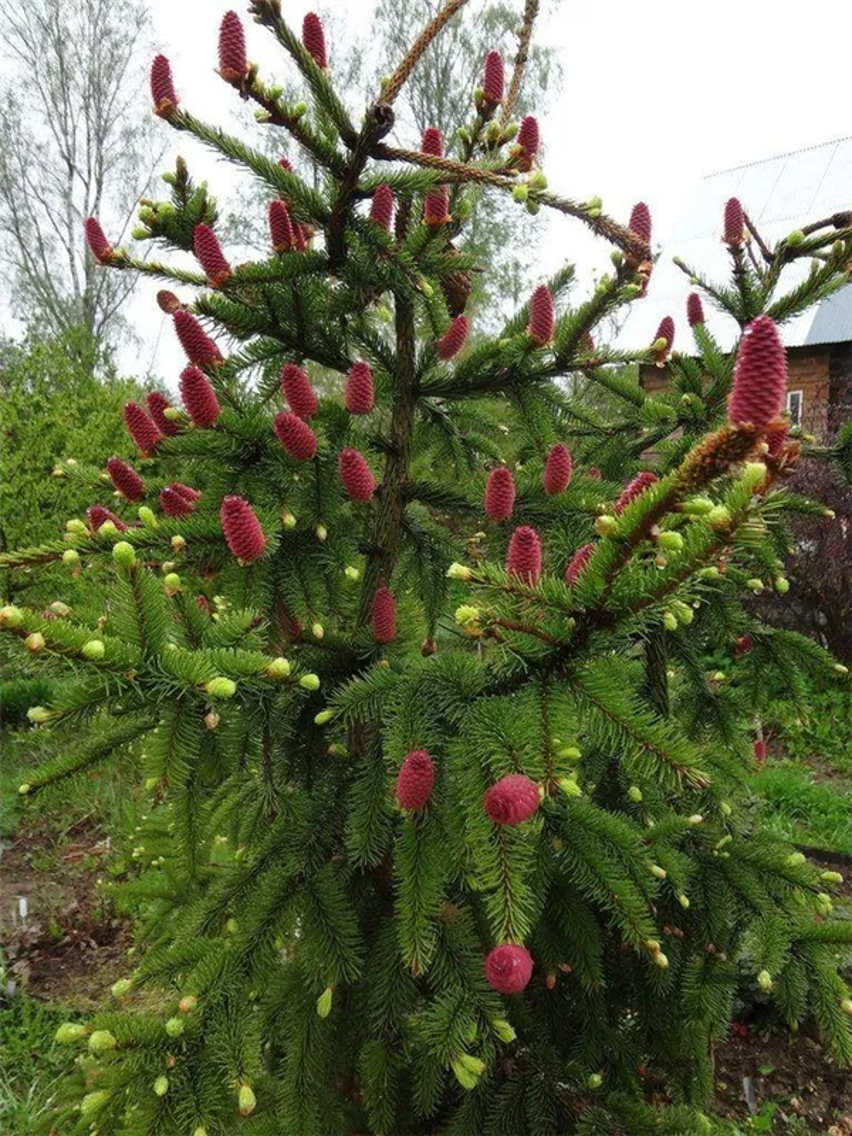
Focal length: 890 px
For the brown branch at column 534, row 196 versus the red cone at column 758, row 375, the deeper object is the brown branch.
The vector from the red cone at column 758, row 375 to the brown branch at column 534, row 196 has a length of 36 centimetres.
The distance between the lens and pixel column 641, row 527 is 47 centimetres.
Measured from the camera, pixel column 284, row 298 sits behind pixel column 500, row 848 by 26 centimetres.
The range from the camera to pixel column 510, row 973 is 54 centimetres.
